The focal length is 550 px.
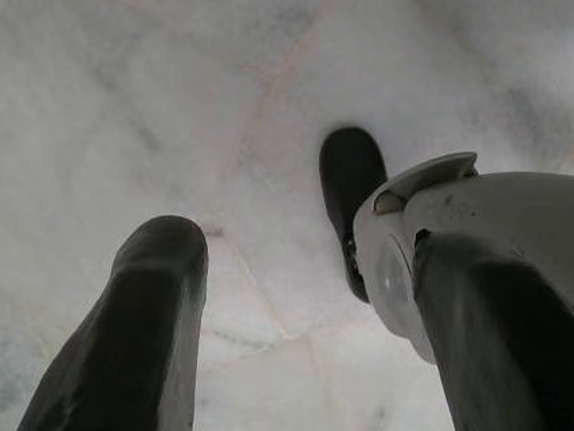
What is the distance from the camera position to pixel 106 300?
0.07 meters

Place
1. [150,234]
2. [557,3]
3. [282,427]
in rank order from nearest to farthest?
1. [150,234]
2. [557,3]
3. [282,427]

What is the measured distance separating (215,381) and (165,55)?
0.40m

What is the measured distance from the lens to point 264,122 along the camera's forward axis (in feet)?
2.03

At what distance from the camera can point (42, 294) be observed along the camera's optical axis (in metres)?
0.68

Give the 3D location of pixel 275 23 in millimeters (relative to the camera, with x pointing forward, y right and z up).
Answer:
(594, -12, 211)

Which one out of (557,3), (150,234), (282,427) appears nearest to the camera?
(150,234)

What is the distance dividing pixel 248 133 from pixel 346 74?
127 millimetres

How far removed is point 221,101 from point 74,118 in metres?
0.18

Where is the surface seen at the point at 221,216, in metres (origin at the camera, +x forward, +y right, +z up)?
(0.644, -0.076, -0.001)

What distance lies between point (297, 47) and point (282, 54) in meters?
0.02

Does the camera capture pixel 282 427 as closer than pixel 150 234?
No

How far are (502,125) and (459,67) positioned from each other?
0.08m

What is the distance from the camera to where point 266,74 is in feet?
1.99

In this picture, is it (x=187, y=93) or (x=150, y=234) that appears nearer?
(x=150, y=234)

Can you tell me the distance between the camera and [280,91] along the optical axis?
2.003 ft

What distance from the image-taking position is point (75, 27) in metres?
0.60

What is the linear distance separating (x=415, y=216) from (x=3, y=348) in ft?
1.99

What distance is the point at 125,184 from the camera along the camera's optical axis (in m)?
0.64

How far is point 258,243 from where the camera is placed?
649mm

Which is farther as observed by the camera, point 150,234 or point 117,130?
point 117,130

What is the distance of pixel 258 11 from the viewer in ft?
1.94

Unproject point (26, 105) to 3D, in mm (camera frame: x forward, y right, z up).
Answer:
(627, -306, 130)
